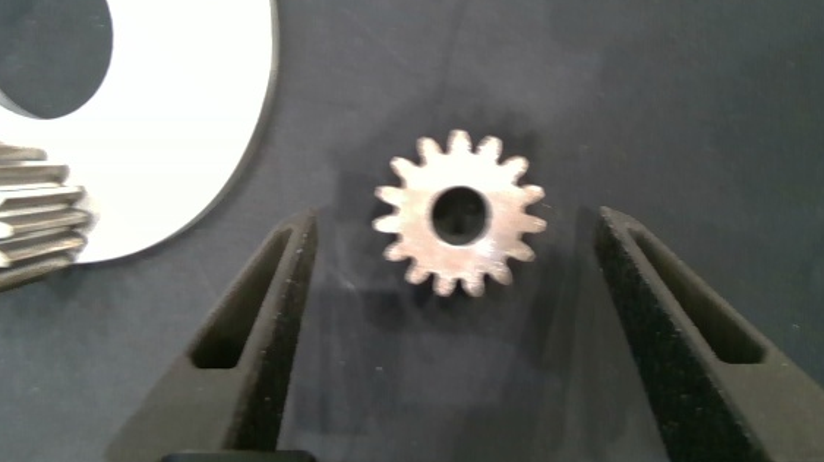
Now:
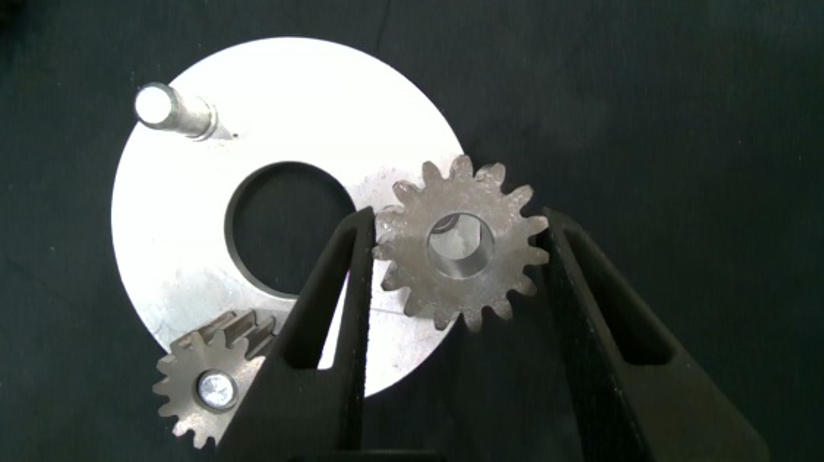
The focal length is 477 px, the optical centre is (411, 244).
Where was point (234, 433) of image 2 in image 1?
on the gripper
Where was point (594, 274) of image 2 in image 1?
on the gripper
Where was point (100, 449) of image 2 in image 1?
out of view
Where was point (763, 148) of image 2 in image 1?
out of view
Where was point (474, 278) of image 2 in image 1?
moved
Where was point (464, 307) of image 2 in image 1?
moved
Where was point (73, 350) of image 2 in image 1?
out of view
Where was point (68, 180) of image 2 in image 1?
out of view
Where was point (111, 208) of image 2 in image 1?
out of view
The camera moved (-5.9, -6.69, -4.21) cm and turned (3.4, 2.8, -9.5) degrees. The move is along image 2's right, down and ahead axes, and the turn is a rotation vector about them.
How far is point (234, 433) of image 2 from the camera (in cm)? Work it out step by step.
In image 1: it moves with the camera, so can't triangulate
Estimated depth ≈ 6.7 cm
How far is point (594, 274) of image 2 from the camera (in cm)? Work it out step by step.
In image 1: it moves with the camera, so can't triangulate
Estimated depth ≈ 9.7 cm
